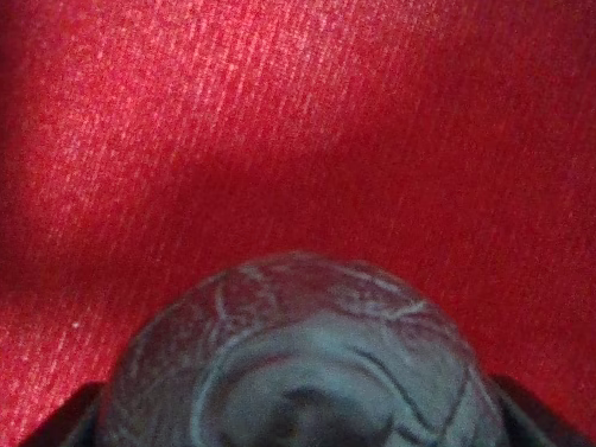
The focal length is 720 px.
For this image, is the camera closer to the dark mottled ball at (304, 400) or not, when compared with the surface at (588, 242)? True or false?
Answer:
True
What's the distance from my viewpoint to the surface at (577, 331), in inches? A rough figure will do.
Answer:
Approx. 6 in
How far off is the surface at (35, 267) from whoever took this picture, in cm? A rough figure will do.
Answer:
Approx. 14 cm
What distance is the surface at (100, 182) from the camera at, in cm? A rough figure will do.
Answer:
Approx. 14 cm
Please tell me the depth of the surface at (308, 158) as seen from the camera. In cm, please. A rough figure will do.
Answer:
Approx. 15 cm
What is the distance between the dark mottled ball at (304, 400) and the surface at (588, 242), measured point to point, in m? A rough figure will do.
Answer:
Approx. 0.10 m
